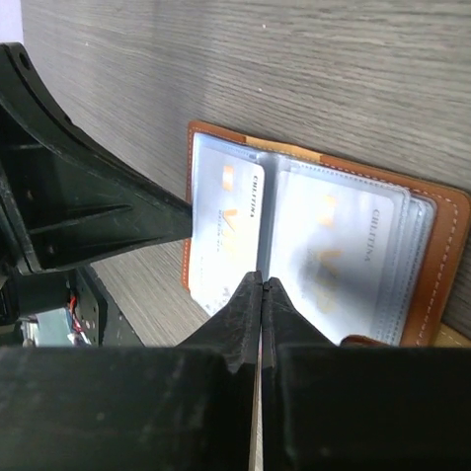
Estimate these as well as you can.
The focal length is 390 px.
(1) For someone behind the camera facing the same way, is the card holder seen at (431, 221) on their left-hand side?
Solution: No.
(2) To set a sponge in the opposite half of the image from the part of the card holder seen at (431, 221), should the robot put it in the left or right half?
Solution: Left.
